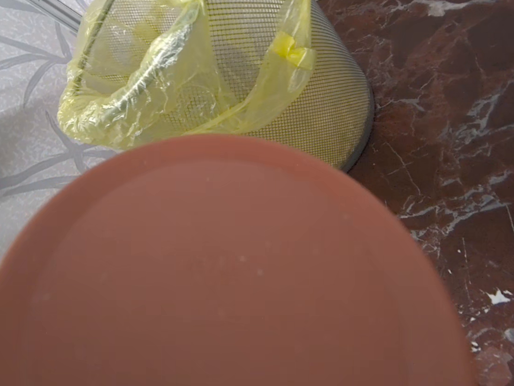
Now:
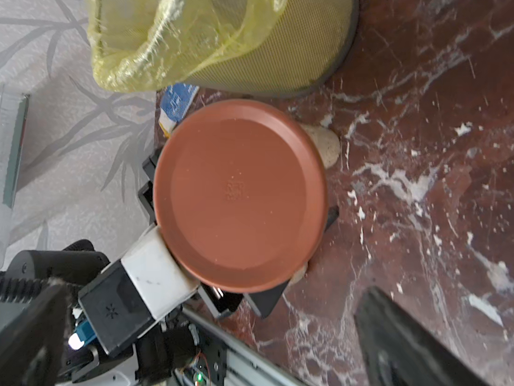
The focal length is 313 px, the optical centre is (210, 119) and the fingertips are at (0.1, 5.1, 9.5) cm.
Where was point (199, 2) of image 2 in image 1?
[201, 56]
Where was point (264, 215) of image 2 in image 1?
out of view
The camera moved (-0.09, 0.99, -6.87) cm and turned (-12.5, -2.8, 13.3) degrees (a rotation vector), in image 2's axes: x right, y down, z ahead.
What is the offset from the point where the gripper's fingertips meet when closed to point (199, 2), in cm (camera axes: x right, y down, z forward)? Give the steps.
Same point in image 1: (201, 56)
Lens distortion: small, but non-square pixels can throw off triangulation
Depth by eye ≈ 26.2 cm
Right of the camera ≈ -0.9 cm
Down from the camera ≈ -9.2 cm
Offset = (right, down, depth) - fingertips = (-0.9, -9.2, 26.2) - (0.1, 5.1, 9.5) = (-1.0, -14.3, 16.7) cm
Between the fingers? no
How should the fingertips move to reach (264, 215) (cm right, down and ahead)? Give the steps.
Same point in image 1: out of view, so can't triangulate
Depth by eye ≈ 13.8 cm
Right of the camera ≈ 2.4 cm
Down from the camera ≈ 3.9 cm
Offset = (right, down, depth) - fingertips = (2.4, 3.9, 13.8) - (0.1, 5.1, 9.5) = (2.3, -1.2, 4.3) cm
Between the fingers? no
